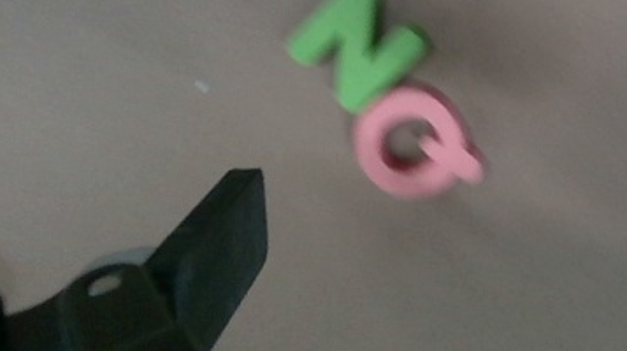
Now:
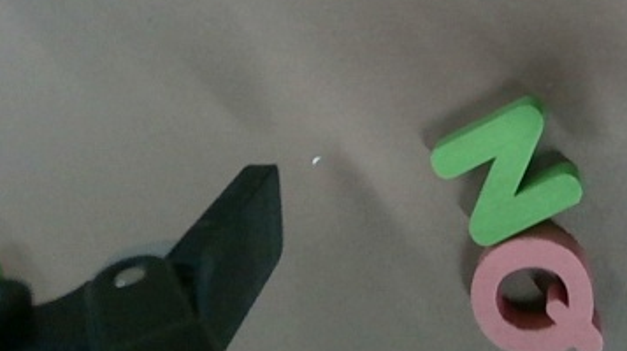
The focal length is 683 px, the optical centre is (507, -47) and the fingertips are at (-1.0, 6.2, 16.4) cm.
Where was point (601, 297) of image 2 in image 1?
[472, 131]
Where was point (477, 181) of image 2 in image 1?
[337, 62]
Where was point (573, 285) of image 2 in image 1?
[440, 123]
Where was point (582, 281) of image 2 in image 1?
[446, 118]
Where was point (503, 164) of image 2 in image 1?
[352, 40]
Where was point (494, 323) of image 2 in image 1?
[386, 177]
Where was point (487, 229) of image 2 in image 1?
[353, 96]
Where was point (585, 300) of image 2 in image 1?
[453, 133]
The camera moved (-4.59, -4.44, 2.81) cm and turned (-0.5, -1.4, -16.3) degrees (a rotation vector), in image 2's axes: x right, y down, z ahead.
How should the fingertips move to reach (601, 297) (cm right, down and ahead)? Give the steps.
In image 1: (472, 131)
Lens distortion: small
Corrected for the turn = (472, 131) rotated by (0.5, 1.4, 16.3) degrees = (441, 110)
Disparity in y = 110 − 297 = -187 px
Pixels from centre = 110 − (-47) = 157 px
Depth = (focal length × move down − pixels from centre × move ahead) / disparity = (683 × (-4.44) − 157 × 2.81) / (-187) = (-3032.52 − 441.17) / (-187) = -3473.69 / (-187) = 18.6 cm
Right of the camera = (x − centre x) × depth / focal length = (601 − 507) × 18.6 / 683 = 2.6 cm
Down from the camera = (y − centre y) × depth / focal length = (297 − (-47)) × 18.6 / 683 = 9.4 cm
Offset = (right, down, depth) − fingertips = (2.6, 9.4, 18.6) − (-1.0, 6.2, 16.4) = (3.6, 3.2, 2.2) cm
Would the fingertips close on that exact spot? no
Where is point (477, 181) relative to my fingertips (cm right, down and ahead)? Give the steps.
In image 1: (337, 62)
Lens distortion: small
Corrected for the turn = (337, 62) rotated by (0.5, 1.4, 16.3) degrees = (332, 6)
Disparity in y = 6 − 181 = -175 px
Pixels from centre = 6 − (-47) = 53 px
Depth = (focal length × move down − pixels from centre × move ahead) / disparity = (683 × (-4.44) − 53 × 2.81) / (-175) = (-3032.52 − 148.93) / (-175) = -3181.45 / (-175) = 18.2 cm
Right of the camera = (x − centre x) × depth / focal length = (477 − 507) × 18.2 / 683 = -0.8 cm
Down from the camera = (y − centre y) × depth / focal length = (181 − (-47)) × 18.2 / 683 = 6.1 cm
Offset = (right, down, depth) − fingertips = (-0.8, 6.1, 18.2) − (-1.0, 6.2, 16.4) = (0.2, -0.1, 1.8) cm
Would the fingertips close on that exact spot? no
